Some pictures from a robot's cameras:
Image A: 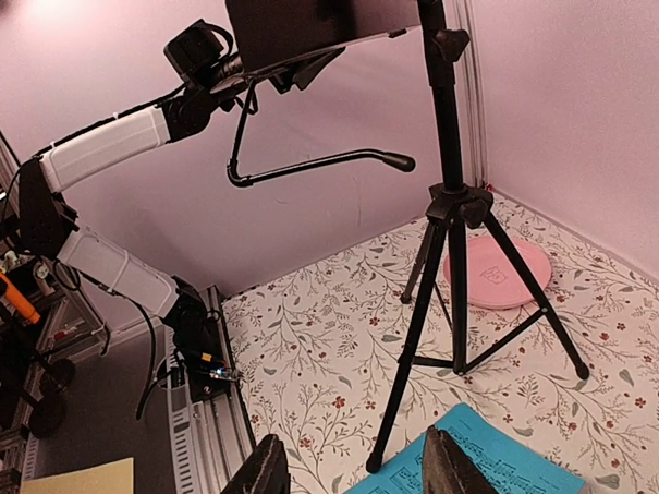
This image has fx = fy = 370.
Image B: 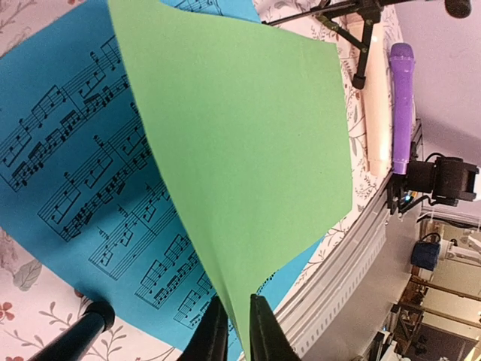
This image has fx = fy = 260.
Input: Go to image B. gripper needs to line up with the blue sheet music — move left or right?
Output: left
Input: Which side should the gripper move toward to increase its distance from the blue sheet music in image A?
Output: left
